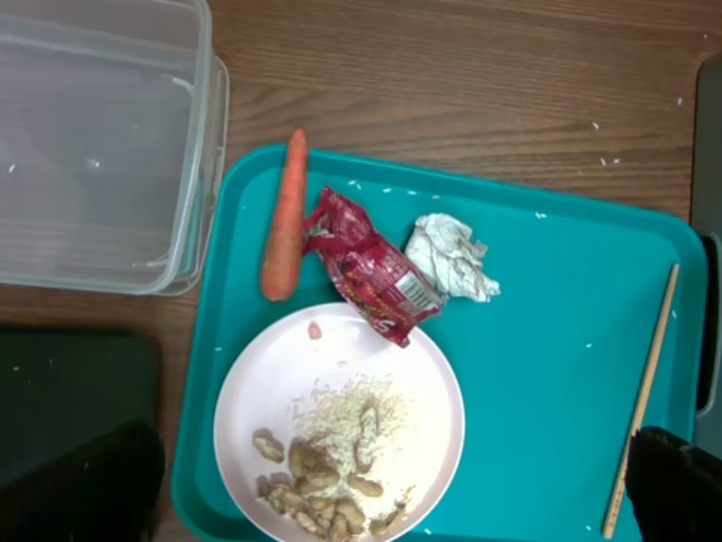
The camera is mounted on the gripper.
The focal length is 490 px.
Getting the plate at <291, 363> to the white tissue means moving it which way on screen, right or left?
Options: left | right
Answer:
right
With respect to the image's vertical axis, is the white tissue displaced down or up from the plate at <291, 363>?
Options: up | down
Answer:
up
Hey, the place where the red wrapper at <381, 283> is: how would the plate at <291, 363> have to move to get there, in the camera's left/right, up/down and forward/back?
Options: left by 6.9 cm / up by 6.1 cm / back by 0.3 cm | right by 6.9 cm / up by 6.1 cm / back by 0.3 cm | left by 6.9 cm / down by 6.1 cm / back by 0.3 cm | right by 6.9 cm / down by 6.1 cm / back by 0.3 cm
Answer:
right by 6.9 cm / up by 6.1 cm / back by 0.3 cm
